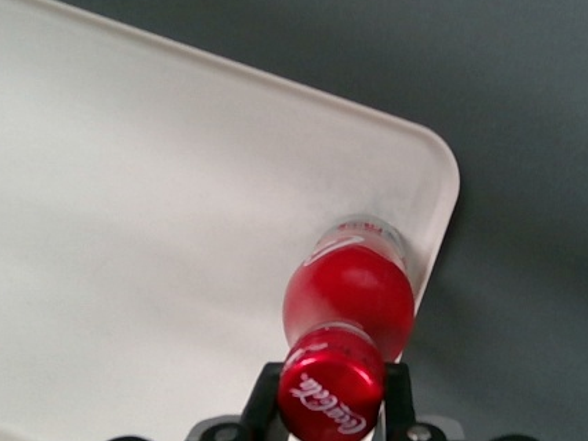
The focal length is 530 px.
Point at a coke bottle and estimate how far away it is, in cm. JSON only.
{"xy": [338, 403], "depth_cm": 12.6}
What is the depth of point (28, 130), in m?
0.329
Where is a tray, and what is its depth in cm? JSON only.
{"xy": [127, 189], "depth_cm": 32.7}
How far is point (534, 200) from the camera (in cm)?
32.0
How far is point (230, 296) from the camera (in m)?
0.324
